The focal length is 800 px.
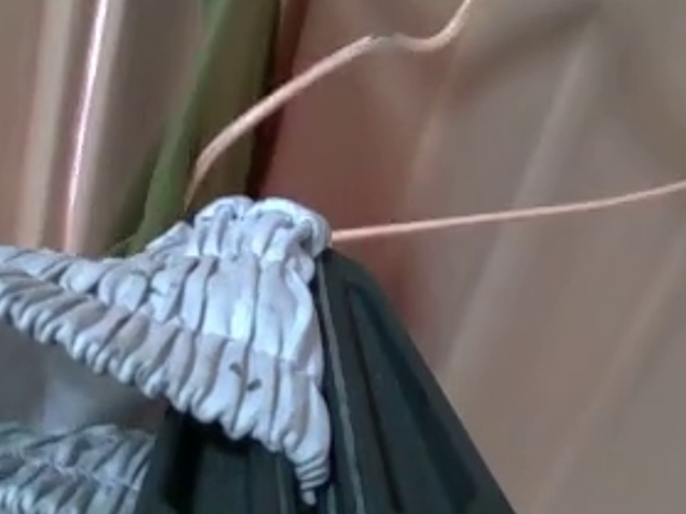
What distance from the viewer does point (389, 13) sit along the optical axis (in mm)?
512

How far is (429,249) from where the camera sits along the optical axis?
55.8 centimetres

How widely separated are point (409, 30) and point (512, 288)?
0.587ft

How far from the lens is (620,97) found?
48.5 cm

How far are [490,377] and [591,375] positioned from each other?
66 millimetres

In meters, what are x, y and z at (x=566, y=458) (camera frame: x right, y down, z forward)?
(0.154, 0.142, 0.581)

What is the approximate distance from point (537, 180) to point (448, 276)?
8.8cm

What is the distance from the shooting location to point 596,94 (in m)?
0.49

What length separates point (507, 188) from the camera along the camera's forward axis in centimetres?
52.7

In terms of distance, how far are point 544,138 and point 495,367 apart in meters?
0.16

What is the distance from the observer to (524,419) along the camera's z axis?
581mm

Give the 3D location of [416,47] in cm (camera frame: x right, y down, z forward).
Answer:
(4.3, -12.8, 51.5)

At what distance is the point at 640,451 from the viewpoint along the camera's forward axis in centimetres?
56.0

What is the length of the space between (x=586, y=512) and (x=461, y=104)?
0.30 metres

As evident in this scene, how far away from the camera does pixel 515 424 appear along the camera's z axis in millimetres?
585

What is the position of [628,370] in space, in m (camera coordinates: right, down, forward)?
(0.181, 0.074, 0.542)

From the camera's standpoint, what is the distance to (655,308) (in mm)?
522

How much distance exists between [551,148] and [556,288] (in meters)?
0.09
